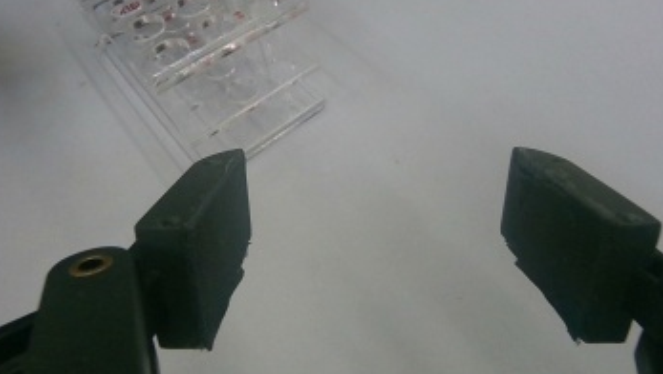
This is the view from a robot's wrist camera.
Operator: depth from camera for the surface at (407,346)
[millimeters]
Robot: 174 mm
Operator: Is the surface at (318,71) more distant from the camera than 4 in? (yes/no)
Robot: Yes
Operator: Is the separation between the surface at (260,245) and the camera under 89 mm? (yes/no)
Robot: No
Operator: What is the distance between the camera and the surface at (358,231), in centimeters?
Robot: 20.4 cm
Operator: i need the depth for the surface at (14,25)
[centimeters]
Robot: 32.0 cm
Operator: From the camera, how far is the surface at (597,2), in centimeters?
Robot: 27.3 cm
